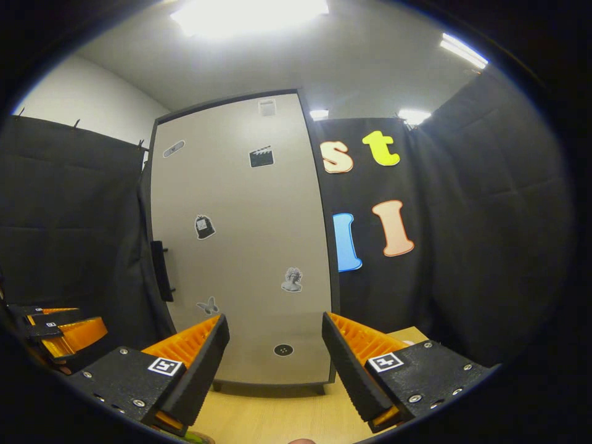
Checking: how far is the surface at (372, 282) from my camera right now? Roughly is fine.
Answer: 82 cm
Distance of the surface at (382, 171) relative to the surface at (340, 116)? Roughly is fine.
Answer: 145 cm
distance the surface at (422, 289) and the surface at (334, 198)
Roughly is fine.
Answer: 68 cm
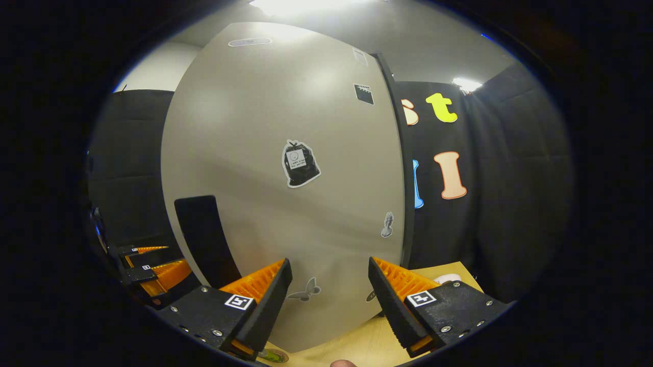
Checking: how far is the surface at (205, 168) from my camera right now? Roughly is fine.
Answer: 10 cm
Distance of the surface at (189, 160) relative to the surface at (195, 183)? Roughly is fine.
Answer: 2 cm
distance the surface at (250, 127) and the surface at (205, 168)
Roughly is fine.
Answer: 6 cm
